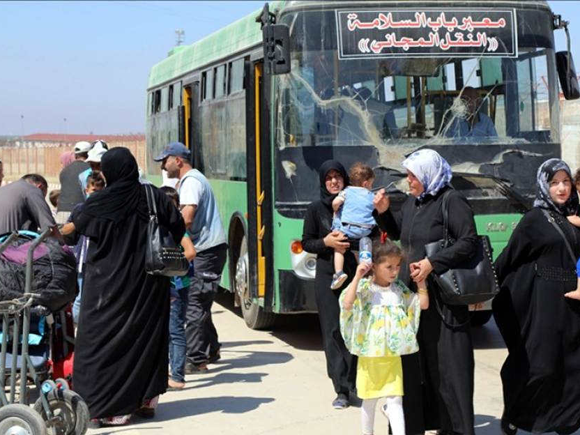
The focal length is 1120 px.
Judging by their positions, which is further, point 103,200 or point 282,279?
point 282,279

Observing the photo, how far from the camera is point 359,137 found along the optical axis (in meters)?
10.1

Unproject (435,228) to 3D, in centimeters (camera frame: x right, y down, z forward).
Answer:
(83, 6, 638)

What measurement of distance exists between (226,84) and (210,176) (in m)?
1.37

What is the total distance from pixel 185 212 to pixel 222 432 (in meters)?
2.31

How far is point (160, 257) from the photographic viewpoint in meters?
7.11

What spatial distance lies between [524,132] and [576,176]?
137 inches

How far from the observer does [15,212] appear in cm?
830

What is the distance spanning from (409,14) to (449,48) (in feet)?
1.58

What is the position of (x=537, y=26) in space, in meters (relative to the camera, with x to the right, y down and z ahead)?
(2.35, -1.82, 10.63)

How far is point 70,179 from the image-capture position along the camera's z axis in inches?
433

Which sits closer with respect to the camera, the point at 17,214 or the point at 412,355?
the point at 412,355

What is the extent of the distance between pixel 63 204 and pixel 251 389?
133 inches

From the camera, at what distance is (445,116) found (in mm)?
10289

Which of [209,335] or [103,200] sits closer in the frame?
[103,200]

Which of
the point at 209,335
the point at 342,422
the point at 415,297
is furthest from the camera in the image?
the point at 209,335

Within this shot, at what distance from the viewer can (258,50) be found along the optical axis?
11.0 meters

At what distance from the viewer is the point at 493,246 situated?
10216mm

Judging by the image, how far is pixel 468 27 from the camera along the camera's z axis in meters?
10.3

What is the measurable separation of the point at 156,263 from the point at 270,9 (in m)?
4.12

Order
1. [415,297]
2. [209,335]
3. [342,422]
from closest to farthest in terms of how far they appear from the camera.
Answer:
[415,297] → [342,422] → [209,335]

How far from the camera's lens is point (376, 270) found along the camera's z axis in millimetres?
6310

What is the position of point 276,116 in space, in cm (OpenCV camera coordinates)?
(-12, -92, 1018)
